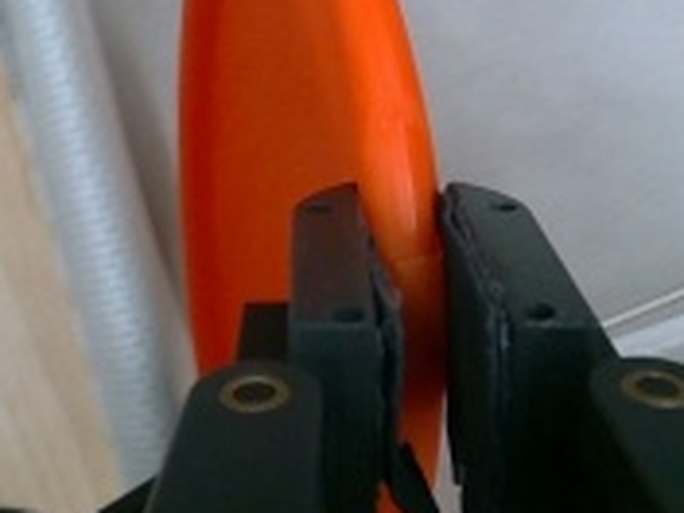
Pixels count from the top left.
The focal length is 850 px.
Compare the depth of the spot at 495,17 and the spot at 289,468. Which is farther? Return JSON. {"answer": "spot at 495,17"}
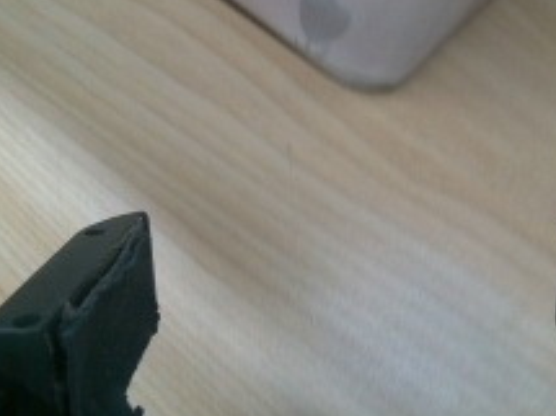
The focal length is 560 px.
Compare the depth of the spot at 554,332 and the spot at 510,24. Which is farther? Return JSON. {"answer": "spot at 510,24"}
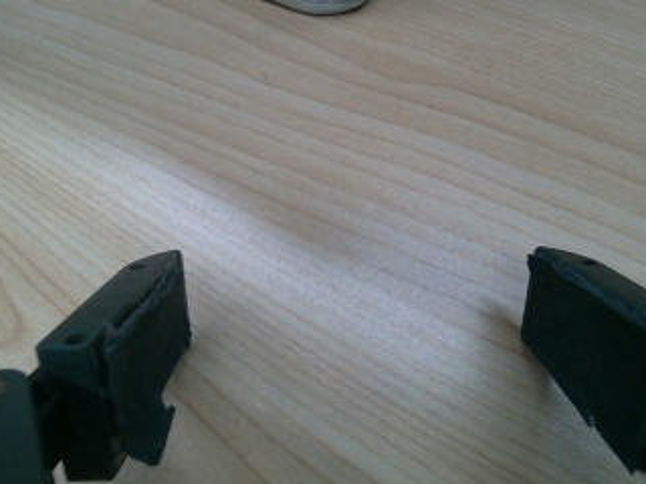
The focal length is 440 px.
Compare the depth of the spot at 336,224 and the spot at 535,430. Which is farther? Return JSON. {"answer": "spot at 336,224"}
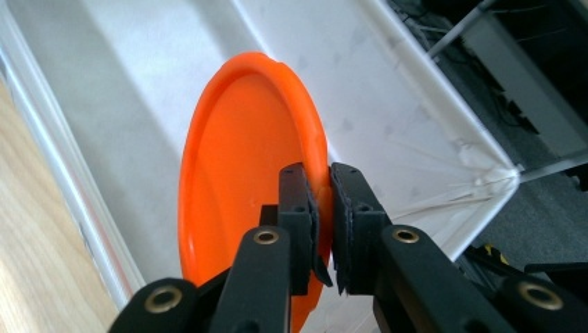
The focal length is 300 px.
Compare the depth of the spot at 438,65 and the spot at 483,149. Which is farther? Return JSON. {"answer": "spot at 438,65"}
